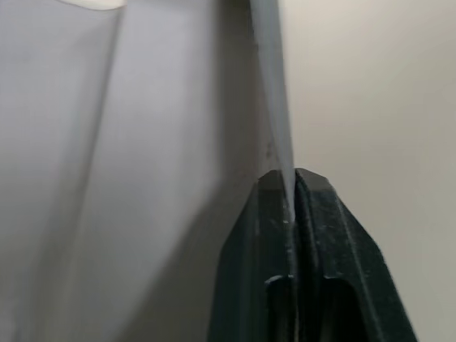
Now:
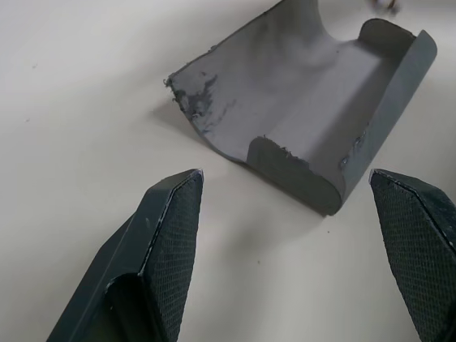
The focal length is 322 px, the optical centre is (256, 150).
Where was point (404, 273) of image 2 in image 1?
on the gripper
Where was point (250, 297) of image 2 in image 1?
out of view
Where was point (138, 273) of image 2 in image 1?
on the gripper
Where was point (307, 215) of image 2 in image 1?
out of view
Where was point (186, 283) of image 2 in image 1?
on the gripper
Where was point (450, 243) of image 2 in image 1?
on the gripper
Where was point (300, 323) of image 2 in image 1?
out of view
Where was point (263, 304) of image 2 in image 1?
out of view
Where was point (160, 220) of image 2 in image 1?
on the gripper
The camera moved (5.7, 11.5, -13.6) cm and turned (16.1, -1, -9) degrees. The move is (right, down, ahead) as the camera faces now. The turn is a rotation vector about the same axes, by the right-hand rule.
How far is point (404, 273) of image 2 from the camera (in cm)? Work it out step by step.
Match in image 1: it moves with the camera, so can't triangulate
Depth ~ 8.0 cm
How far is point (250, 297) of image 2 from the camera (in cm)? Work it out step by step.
Match in image 1: out of view, so can't triangulate
Depth ~ 13.2 cm
